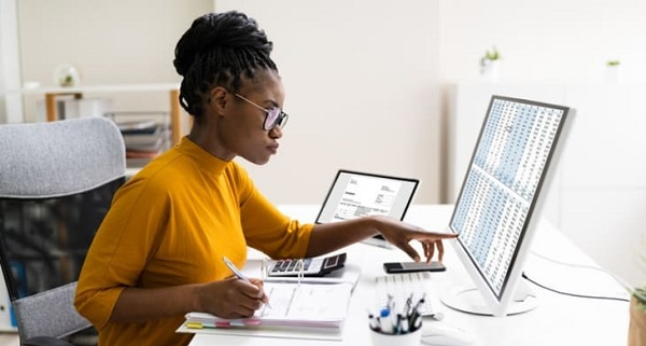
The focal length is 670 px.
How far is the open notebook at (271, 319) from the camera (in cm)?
121.0
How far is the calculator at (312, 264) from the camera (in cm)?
156.9
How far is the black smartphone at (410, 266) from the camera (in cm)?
157.8
